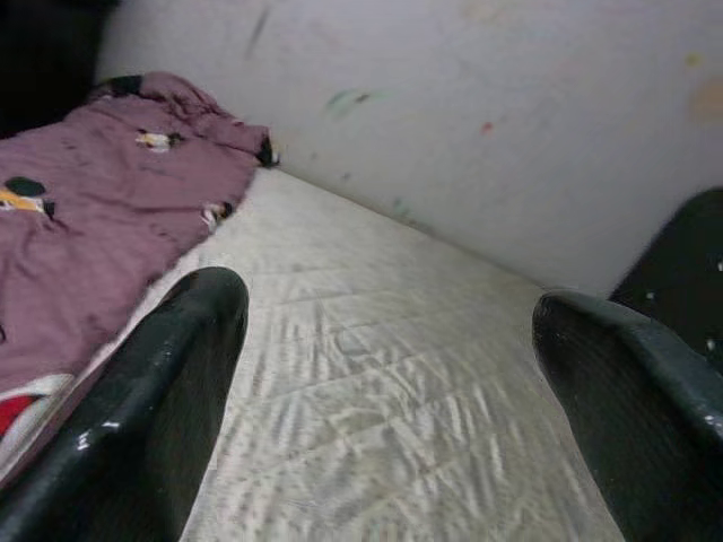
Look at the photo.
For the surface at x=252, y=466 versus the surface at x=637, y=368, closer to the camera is the surface at x=637, y=368.
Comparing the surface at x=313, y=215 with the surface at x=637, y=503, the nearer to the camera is the surface at x=637, y=503.
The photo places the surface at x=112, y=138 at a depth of 39.0 inches.
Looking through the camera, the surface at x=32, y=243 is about 24.9 inches away.
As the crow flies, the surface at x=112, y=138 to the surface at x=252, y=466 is 32.2 inches.
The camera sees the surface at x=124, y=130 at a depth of 41.0 inches.
